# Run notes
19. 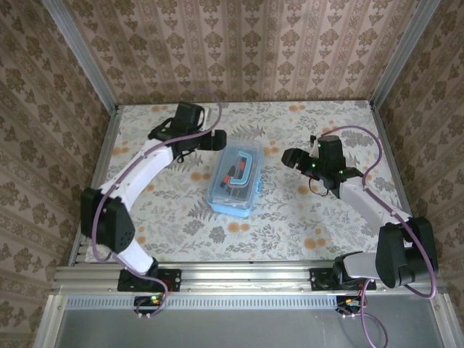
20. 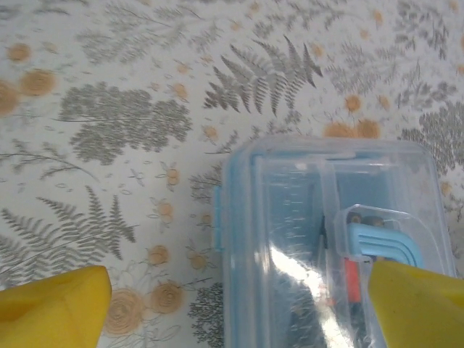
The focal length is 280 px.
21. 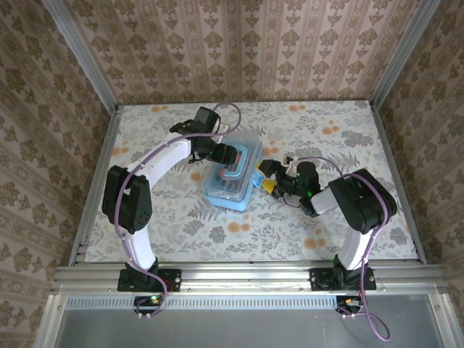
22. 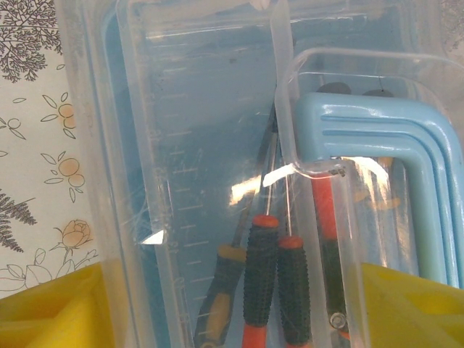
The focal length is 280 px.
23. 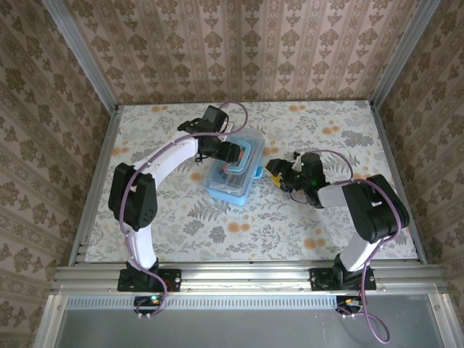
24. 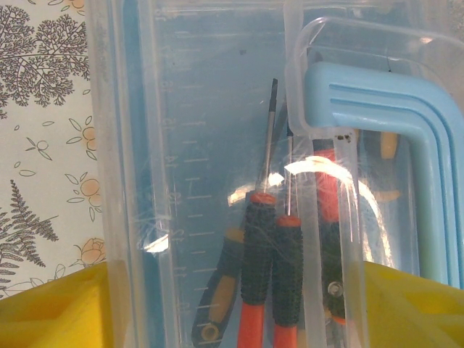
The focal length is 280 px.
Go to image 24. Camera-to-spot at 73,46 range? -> 0.192 metres.
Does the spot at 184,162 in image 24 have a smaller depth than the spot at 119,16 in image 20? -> Yes.
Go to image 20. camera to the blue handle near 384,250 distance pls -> 0.179 metres.
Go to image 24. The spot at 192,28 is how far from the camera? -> 0.204 metres.
